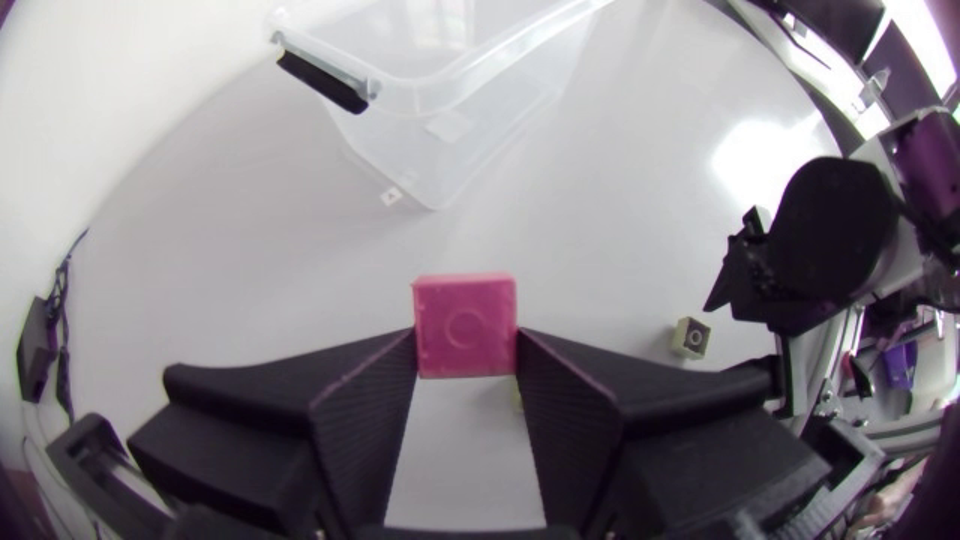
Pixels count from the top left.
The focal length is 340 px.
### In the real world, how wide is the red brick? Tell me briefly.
I'd say 31 mm.

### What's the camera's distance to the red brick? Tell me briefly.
It's about 101 mm away.

